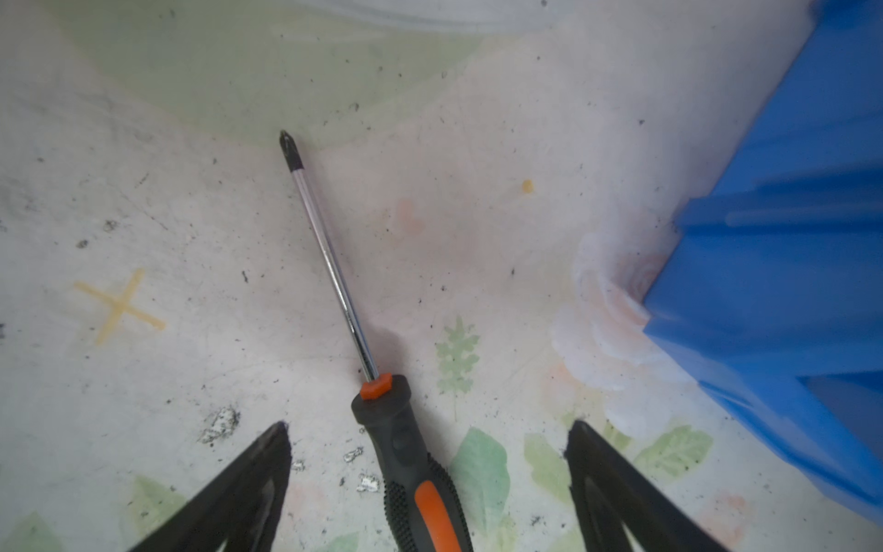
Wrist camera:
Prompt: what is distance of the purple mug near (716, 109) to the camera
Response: There isn't a purple mug in this view.

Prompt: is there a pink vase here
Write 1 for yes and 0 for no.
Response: 0

